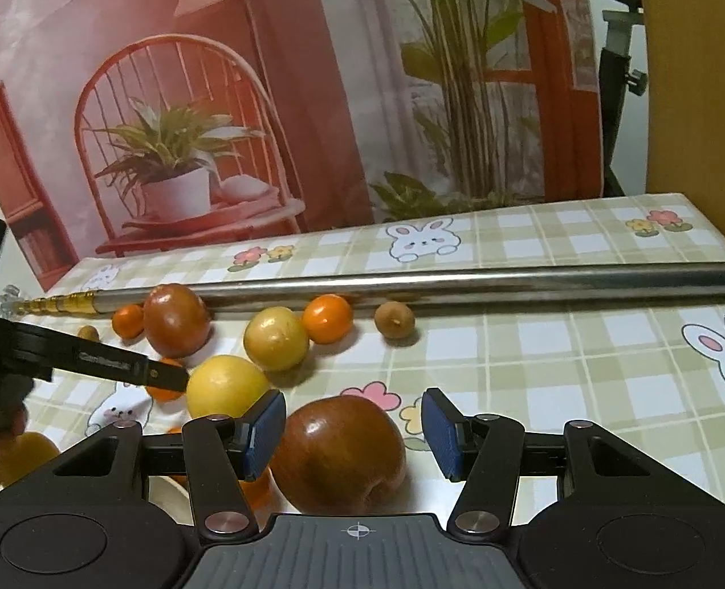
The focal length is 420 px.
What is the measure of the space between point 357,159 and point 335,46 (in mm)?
179

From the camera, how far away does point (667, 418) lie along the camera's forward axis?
0.190 m

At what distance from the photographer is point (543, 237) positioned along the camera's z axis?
37.5cm

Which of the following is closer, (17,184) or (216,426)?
(216,426)

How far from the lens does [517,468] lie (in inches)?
2.91

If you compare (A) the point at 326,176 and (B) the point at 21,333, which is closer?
(B) the point at 21,333

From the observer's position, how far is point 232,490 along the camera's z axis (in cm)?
6.4

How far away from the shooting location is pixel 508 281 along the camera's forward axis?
0.293 meters

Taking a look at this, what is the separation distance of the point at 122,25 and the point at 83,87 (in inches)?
5.40

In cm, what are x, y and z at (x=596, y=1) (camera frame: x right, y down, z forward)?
(46.1, -57.4, 59.2)

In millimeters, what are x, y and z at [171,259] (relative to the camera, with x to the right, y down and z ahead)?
(-255, -47, 530)

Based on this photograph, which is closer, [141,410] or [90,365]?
[90,365]

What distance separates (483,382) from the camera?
253 millimetres

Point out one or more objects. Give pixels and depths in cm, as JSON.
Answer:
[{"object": "dark red apple", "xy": [339, 453], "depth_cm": 17.4}]

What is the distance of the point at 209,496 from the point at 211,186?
68.7 cm

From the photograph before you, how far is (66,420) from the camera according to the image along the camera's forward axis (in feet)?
0.980

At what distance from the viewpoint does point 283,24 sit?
0.509 meters

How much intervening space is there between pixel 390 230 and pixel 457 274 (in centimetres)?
16.2
